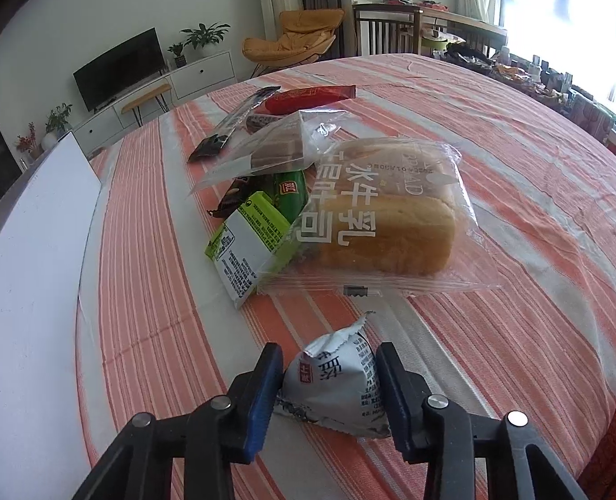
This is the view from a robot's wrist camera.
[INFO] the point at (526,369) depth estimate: 10.0 cm.
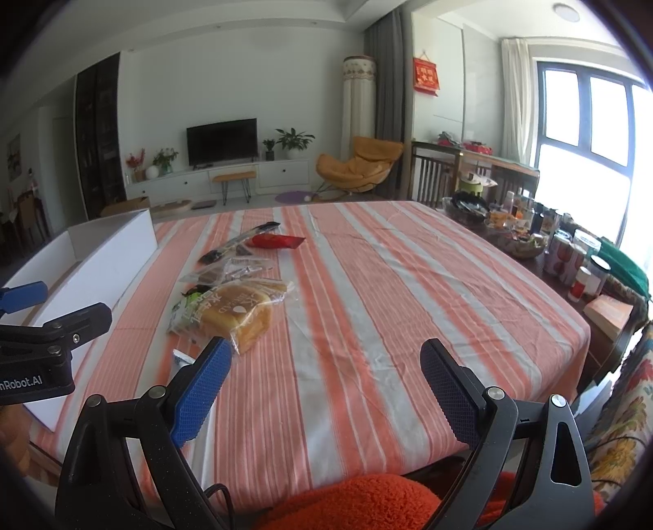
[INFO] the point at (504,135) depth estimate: 226.2 cm.
